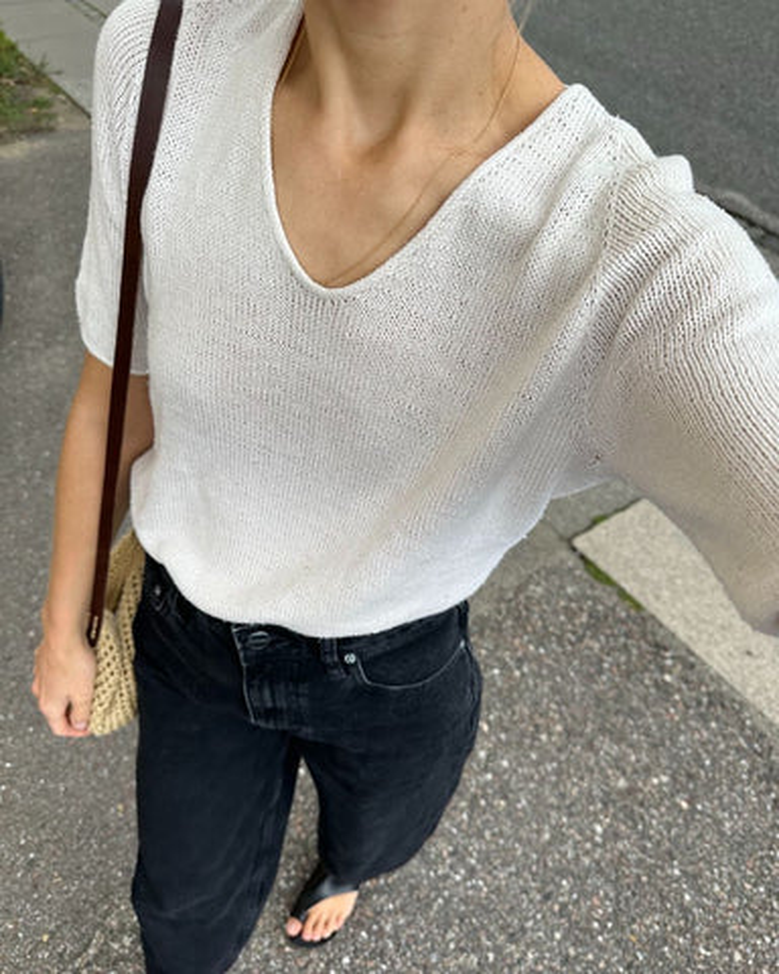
In this image, is the black sandal at (313, 897) narrower than 0.1 m? True or false?
True.
Which is the far one, the black sandal at (313, 897) or the cream crochet bag at (118, 640)?
The black sandal.
Checking: how far is the jeans waistband at (317, 642) from my camera right now? Answer in m. No need to be exact.
Roughly 1.4 m.
